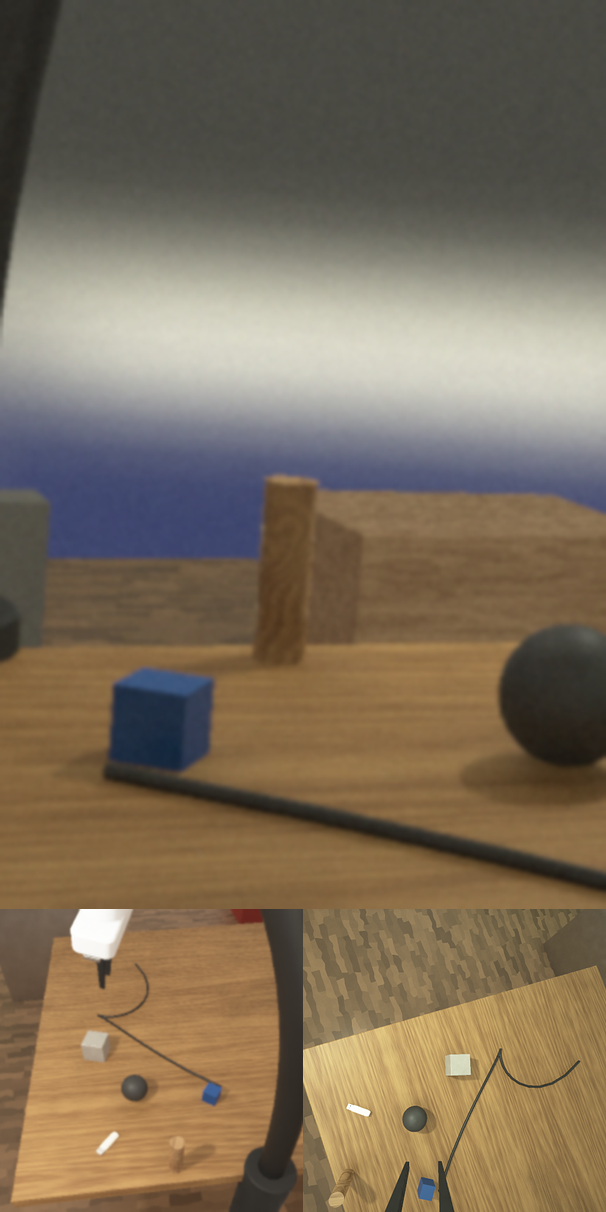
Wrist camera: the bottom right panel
fingertips to the plug @ (358, 1109) along approach axis: 26.1 centimetres
the cylinder @ (341, 1188) offset from fingertips along pointing direction: 17.1 centimetres
distance from fingertips to the ball @ (414, 1118): 24.8 centimetres
distance, fingertips to the block @ (457, 1064): 29.7 centimetres
jaw tips to the cube @ (426, 1189) forward along the tool axis: 24.0 centimetres
Camera frame vertical offset sign from the tool axis for the cube @ (426, 1189): down
pre-approach TCP alignment for the cylinder @ (341, 1188): 16.0 centimetres left / 16.3 centimetres down
